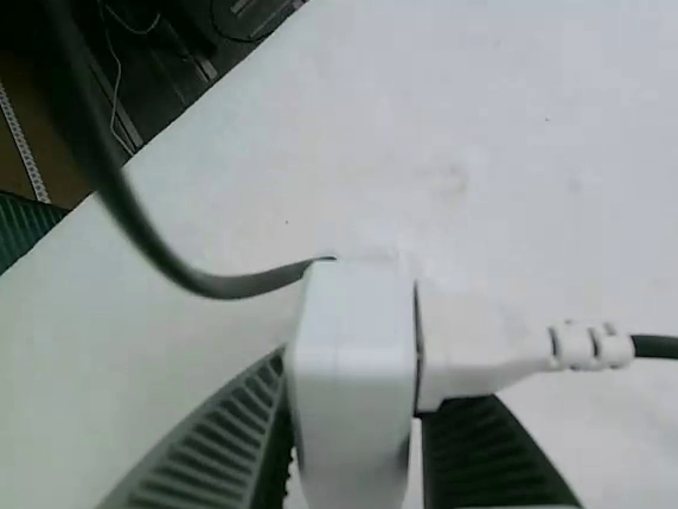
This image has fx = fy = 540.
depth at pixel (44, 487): 23 centimetres.
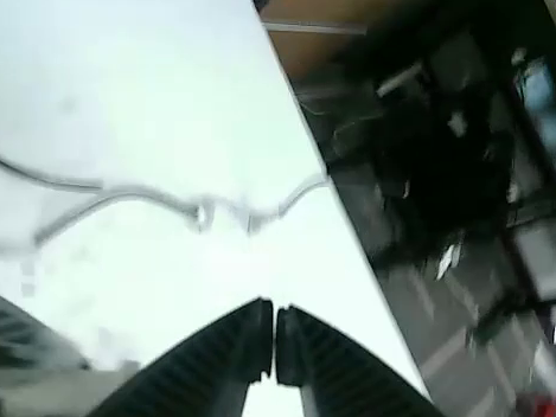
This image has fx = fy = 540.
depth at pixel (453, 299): 174 centimetres.
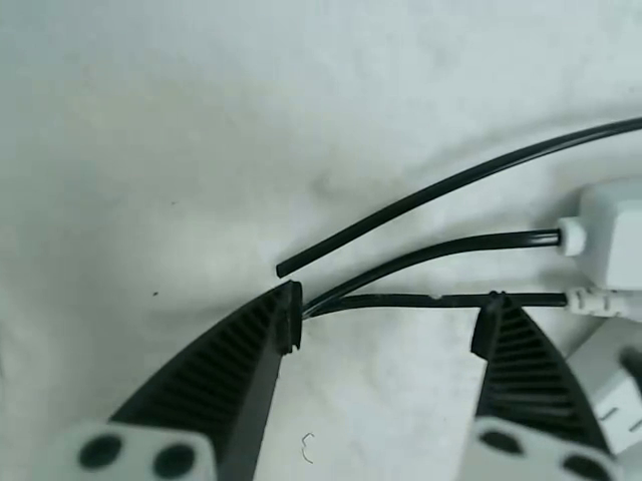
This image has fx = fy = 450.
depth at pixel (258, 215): 15 centimetres.
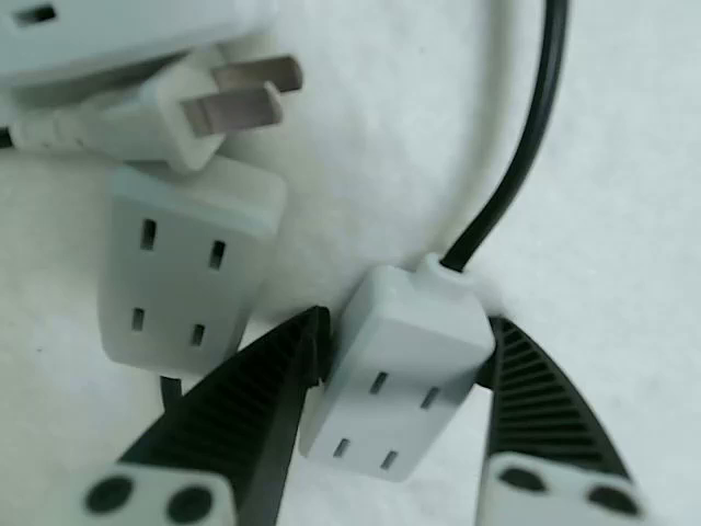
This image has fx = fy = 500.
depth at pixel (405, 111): 9 centimetres.
